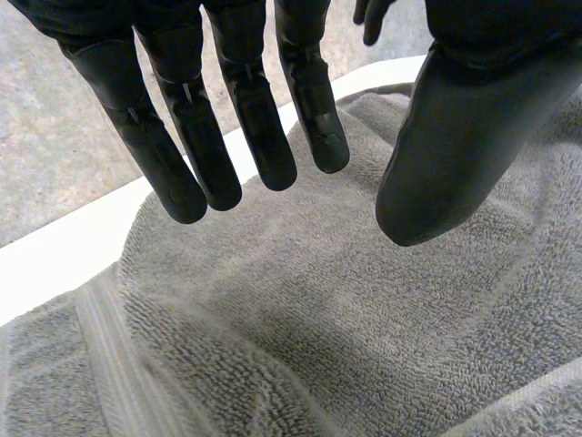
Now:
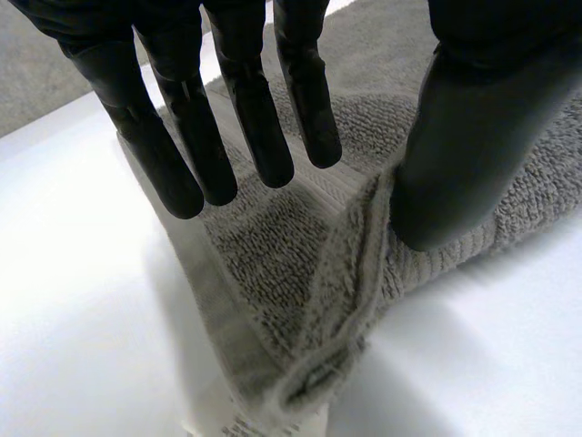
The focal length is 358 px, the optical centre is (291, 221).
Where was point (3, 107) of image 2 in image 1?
out of view
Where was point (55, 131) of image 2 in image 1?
out of view
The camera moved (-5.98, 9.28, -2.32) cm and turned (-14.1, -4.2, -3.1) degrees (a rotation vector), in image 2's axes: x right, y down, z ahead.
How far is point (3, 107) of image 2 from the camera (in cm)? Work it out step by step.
Same point in image 1: out of view, so can't triangulate
Estimated depth ≈ 55.7 cm
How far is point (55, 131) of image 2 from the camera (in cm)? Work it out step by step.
Same point in image 1: out of view, so can't triangulate
Estimated depth ≈ 50.7 cm
